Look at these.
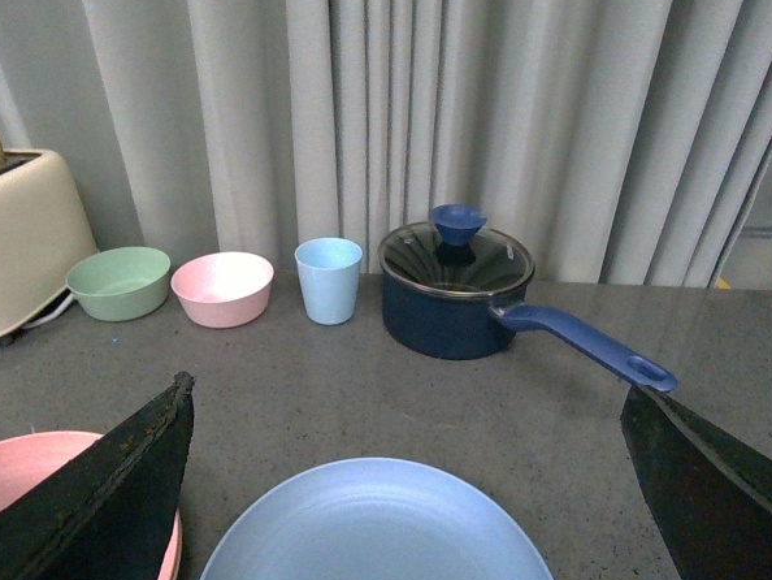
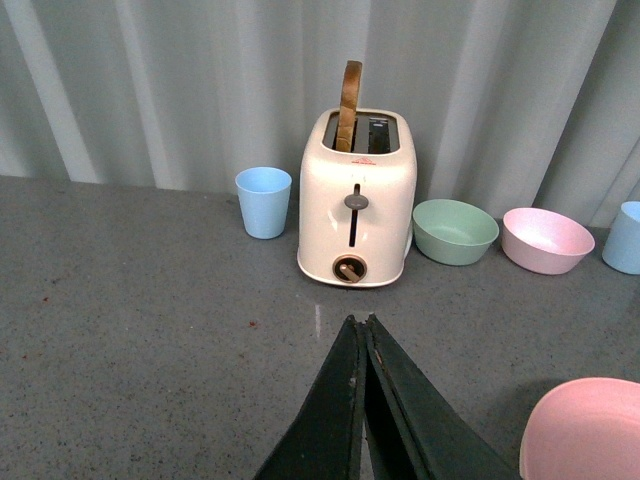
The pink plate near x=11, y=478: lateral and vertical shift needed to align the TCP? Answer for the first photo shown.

Left 10.8 in, down 10.0 in.

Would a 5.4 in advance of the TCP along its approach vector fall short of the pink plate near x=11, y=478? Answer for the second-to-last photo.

Yes.

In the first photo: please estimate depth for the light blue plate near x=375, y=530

14.6 in.

